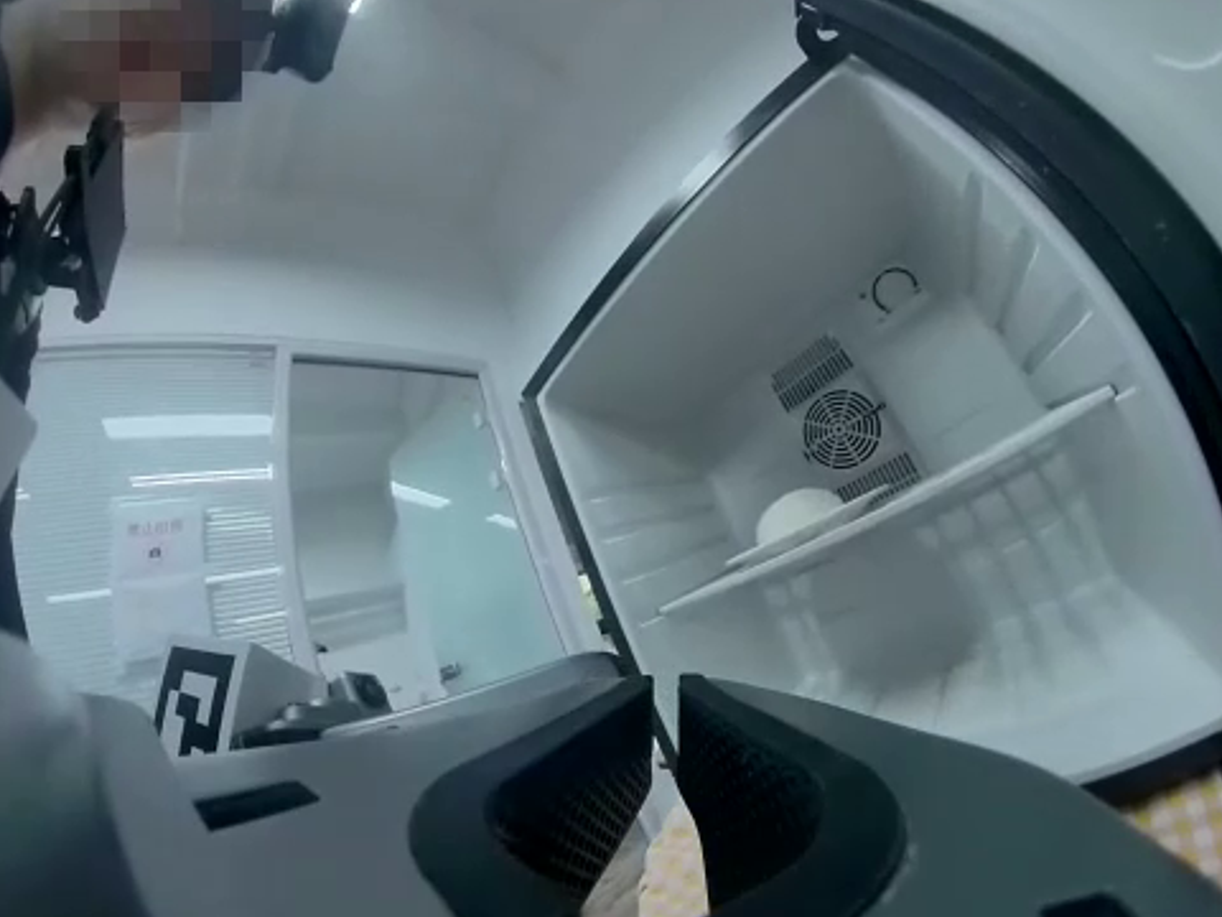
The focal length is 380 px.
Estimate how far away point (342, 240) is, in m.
1.480
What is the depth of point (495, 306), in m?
2.017
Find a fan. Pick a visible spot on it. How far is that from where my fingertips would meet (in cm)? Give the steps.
Where the fingertips would meet: at (636, 676), depth ≈ 10.7 cm
Fan: at (846, 421), depth ≈ 36.2 cm
Forward = object depth − fingertip depth = 36.2 − 10.7 = 25.5 cm
Right of the fingertips ≈ 19.4 cm
Down from the fingertips ≈ -12.6 cm
Total distance = √(forward² + right² + down²) = √(25.5² + 19.4² + (-12.6)²) = 34.4 cm
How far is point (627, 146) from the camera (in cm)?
135.5
